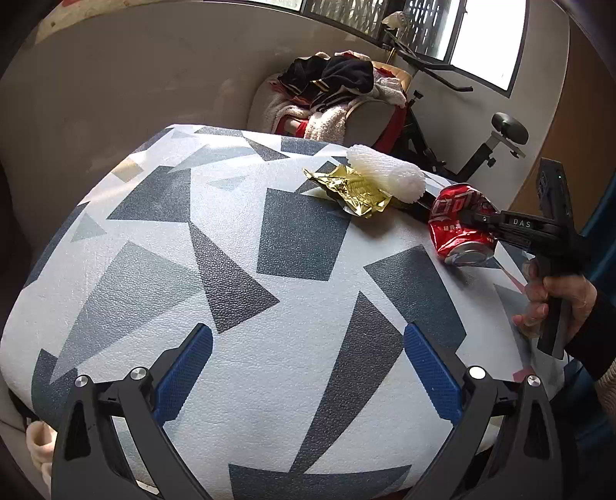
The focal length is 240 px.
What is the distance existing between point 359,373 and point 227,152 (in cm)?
38.5

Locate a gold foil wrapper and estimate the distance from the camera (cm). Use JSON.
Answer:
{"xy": [354, 190], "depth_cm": 30.3}

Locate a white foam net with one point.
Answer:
(385,177)

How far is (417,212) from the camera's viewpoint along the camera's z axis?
1.086 ft

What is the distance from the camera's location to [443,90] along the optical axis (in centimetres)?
100.4

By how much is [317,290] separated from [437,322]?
0.403 ft

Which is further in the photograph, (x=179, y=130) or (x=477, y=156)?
(x=477, y=156)

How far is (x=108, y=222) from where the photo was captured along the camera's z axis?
0.20 meters

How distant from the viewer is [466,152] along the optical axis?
1.05 meters

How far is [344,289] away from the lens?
8.21 inches

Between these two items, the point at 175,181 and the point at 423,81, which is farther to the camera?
the point at 423,81

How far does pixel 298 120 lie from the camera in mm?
839

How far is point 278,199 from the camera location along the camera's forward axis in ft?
0.95

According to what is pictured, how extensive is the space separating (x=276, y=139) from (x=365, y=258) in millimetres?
357

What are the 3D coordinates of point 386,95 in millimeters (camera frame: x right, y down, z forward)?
(321, -645, 751)

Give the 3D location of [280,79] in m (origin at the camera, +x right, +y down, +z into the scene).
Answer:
(-0.117, -0.796, 0.848)

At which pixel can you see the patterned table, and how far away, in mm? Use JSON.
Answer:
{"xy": [154, 269], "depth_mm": 177}

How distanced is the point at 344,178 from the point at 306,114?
0.70 metres

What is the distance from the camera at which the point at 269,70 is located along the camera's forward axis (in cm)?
90.3

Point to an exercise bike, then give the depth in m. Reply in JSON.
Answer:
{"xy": [475, 161], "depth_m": 0.862}

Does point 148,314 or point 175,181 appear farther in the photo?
point 175,181
